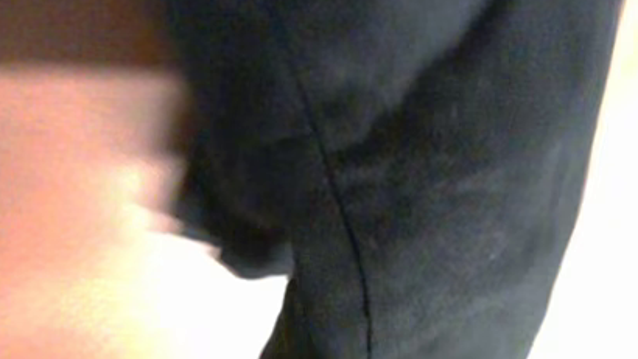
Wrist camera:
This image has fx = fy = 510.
Point [397, 5] is how far from the camera? A rough figure will do.
0.15 meters
How far does the camera sit from point [350, 55]? A rough figure will do.
0.15 meters
Depth reading at point [349, 149]? A rough figure will do.
0.16 meters
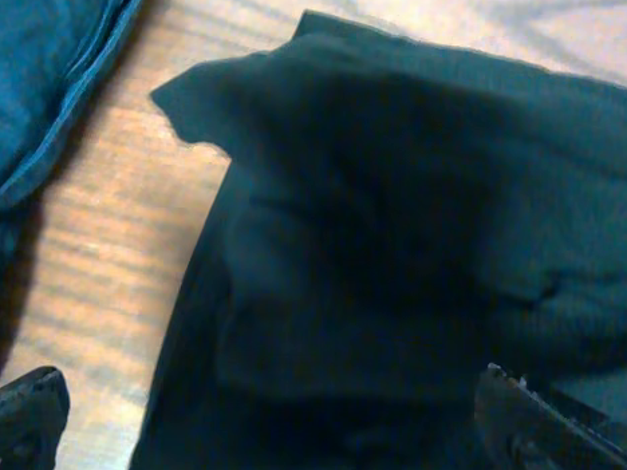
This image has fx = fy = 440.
Point [232, 248] is how far from the camera? A rough figure will do.
0.20 meters
How far does the camera sit from point [486, 334]? A rough figure will do.
0.21 meters
Depth reading at point [355, 166]? A rough figure will do.
0.22 meters
